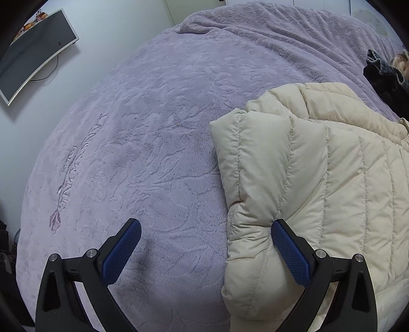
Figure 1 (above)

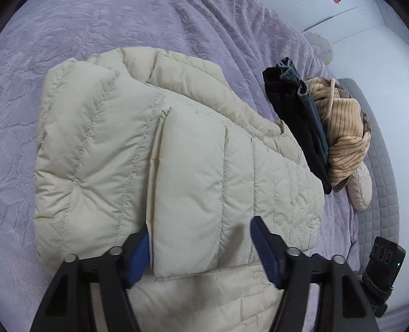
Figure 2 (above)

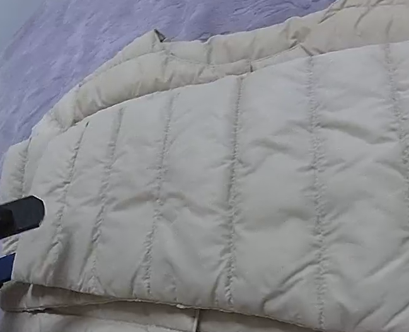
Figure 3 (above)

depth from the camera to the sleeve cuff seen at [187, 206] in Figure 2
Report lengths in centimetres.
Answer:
11.9
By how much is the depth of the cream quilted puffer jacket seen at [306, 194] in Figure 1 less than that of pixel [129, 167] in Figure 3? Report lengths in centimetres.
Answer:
15.6
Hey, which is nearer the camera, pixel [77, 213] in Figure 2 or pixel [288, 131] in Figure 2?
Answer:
pixel [77, 213] in Figure 2
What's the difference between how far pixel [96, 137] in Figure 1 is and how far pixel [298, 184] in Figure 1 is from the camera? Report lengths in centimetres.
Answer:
12.3
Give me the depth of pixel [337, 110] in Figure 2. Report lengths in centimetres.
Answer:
41.6
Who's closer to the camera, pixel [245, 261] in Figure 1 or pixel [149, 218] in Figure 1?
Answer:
pixel [245, 261] in Figure 1
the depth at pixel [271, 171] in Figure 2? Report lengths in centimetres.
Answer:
18.8
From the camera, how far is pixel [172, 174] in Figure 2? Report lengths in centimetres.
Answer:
11.6
